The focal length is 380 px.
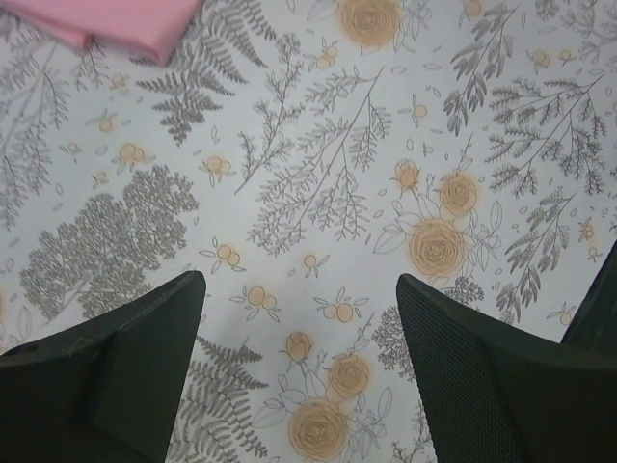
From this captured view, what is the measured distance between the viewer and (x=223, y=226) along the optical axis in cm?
25.7

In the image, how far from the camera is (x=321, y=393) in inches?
9.93

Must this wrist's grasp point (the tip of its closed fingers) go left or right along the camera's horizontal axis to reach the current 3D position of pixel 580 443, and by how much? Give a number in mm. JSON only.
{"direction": "right", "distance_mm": 43}

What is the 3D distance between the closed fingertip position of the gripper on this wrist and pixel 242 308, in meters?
0.115

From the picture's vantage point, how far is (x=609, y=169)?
0.270 m

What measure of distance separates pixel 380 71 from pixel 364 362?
0.203m

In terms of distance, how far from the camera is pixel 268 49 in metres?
0.266

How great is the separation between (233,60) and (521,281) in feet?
0.833

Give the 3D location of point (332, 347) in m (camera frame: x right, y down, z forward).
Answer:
(0.021, 0.076, 0.254)

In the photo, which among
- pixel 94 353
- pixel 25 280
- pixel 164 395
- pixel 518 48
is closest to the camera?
pixel 94 353

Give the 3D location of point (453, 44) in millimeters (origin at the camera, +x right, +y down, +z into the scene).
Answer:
(111, -138, 272)

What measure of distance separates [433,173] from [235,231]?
143mm

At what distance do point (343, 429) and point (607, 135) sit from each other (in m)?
0.281

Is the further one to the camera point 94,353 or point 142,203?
point 142,203

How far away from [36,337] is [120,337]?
0.217m

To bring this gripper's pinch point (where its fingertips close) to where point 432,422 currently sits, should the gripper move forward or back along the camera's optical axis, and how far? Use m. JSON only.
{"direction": "back", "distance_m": 0.041}

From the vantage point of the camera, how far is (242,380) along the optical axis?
0.822 feet

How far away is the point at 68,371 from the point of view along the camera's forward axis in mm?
65

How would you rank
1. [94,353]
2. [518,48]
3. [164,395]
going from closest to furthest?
[94,353] → [164,395] → [518,48]

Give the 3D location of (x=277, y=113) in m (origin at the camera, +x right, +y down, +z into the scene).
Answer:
(-0.016, -0.085, 0.263)

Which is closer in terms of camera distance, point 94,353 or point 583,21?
point 94,353

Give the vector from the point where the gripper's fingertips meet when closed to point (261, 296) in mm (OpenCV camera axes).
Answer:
(-25, 23, 105)

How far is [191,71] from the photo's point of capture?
0.862 ft

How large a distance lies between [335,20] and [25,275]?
0.277m

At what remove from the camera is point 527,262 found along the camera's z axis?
263mm

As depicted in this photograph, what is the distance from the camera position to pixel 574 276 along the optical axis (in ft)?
0.866

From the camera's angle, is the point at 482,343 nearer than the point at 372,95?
Yes
